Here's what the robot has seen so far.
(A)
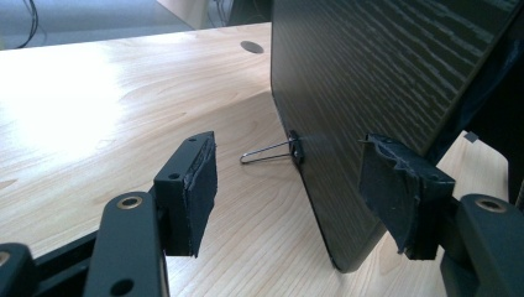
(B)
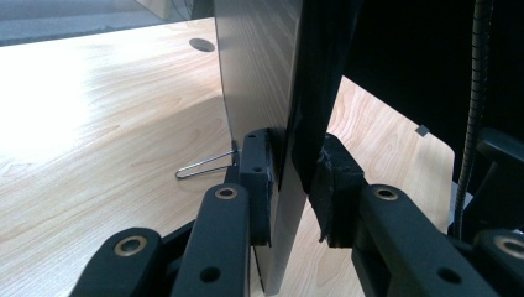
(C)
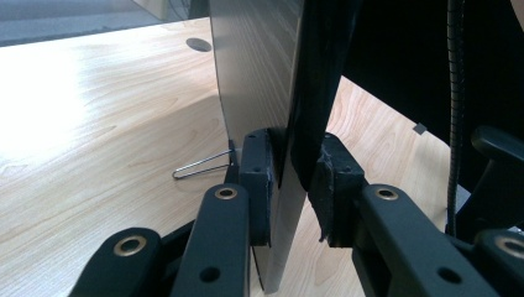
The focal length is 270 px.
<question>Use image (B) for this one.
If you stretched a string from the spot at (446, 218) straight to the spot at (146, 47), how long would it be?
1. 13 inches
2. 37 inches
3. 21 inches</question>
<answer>3. 21 inches</answer>
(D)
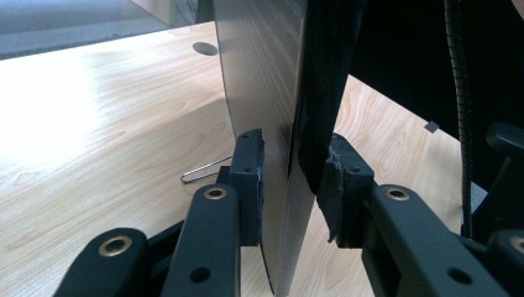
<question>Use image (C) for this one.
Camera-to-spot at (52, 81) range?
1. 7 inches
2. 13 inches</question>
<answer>2. 13 inches</answer>
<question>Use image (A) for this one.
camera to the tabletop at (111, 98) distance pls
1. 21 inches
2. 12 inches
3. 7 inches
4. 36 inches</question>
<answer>2. 12 inches</answer>
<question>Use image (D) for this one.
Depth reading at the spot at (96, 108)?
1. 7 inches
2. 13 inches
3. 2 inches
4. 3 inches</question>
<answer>2. 13 inches</answer>
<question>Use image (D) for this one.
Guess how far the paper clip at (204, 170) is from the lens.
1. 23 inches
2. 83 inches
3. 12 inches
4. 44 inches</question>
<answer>3. 12 inches</answer>
